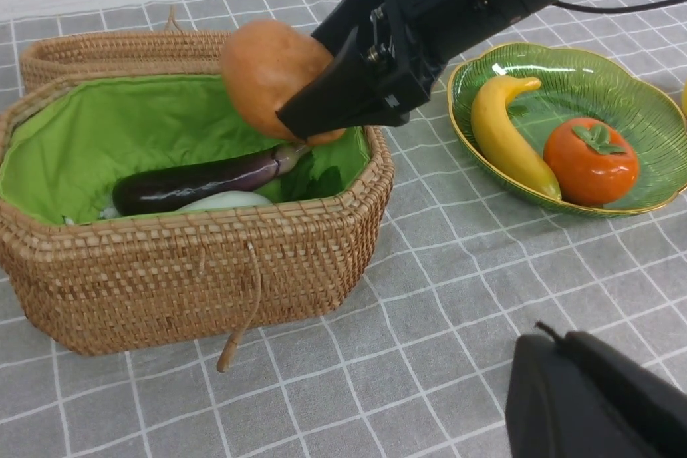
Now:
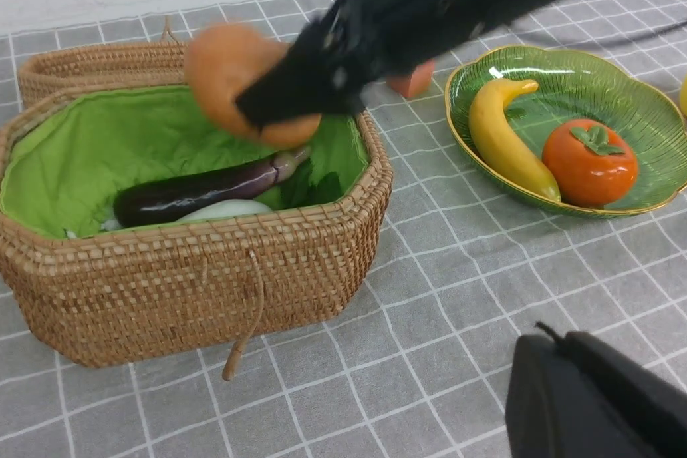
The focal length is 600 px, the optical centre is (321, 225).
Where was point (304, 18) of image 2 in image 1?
[308, 10]
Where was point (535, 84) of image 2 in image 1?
[537, 82]
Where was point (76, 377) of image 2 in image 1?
[72, 363]
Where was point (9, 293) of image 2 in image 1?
[6, 279]
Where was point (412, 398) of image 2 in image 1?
[408, 392]
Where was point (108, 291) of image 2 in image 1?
[104, 279]
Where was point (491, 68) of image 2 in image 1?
[494, 65]
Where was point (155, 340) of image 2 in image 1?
[151, 329]
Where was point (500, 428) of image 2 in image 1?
[495, 424]
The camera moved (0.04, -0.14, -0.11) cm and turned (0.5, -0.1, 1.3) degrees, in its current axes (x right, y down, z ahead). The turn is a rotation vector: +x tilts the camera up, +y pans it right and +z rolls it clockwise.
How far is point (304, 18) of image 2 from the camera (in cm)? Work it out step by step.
In image 1: (308, 10)
Lens distortion: small
With the camera's turn undone = (308, 10) rotated by (-0.5, 0.1, -1.3) degrees = (304, 16)
Shift in y = 16 - 18 = -2 px, too small to triangulate
Estimated depth ≈ 80.3 cm
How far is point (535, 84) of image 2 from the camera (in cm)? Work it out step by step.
In image 1: (537, 82)
Lens distortion: small
With the camera's turn undone = (537, 82) rotated by (-0.5, 0.1, -1.3) degrees = (534, 83)
Shift in x = 534 - 535 = -1 px, too small to triangulate
Estimated depth ≈ 68.0 cm
